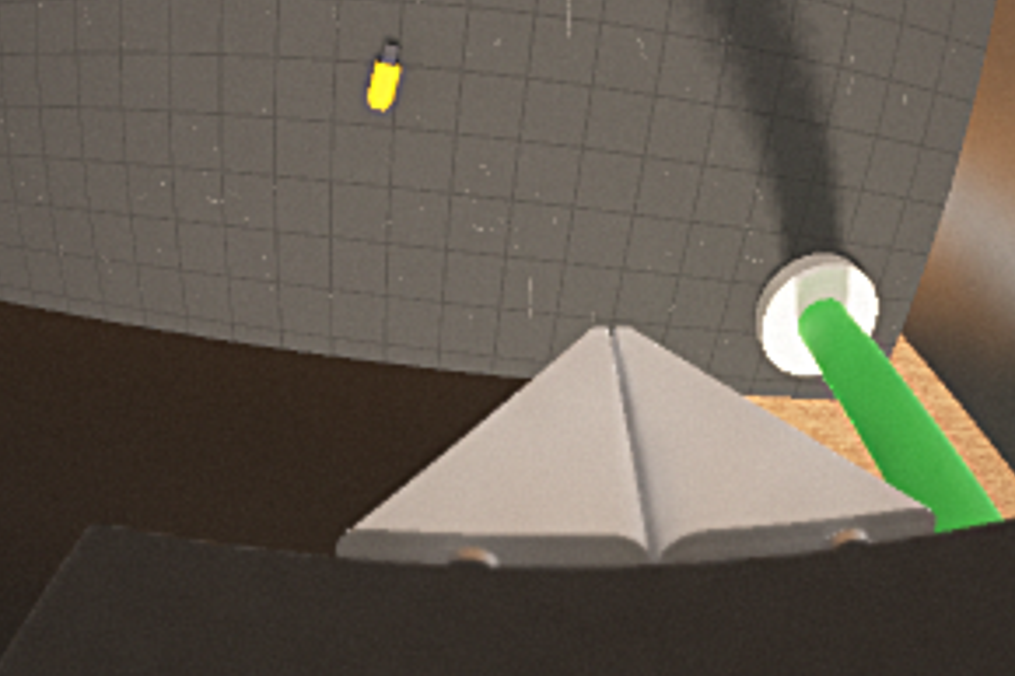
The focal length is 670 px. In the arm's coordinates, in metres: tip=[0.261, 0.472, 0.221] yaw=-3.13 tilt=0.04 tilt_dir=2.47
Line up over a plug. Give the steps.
Plug: at (386, 78)
Going straight down, the gripper lands at: (552, 71)
Error right in the picture: about -0.097 m
Error up in the picture: about 0.001 m
Picture right, in the arm's axes = (cos(yaw), sin(yaw)) = (cos(-3.13), sin(-3.13)) = (-1.000, -0.012)
Picture up, in the arm's axes = (-sin(yaw), cos(yaw)) = (0.012, -1.000)
Move = error right * picture right + error up * picture up = -0.097 * (-1.000, -0.012) + 0.001 * (0.012, -1.000) = (0.097, 0.000) m
Goal = tip + move = (0.261, 0.472) + (0.097, 0.000) = (0.358, 0.472) m
Length of the move = sqrt(0.097^2 + 0.000^2) = 0.097 m
Lined up before moving (within 0.02 m)? 0.097 >= 0.02, so no
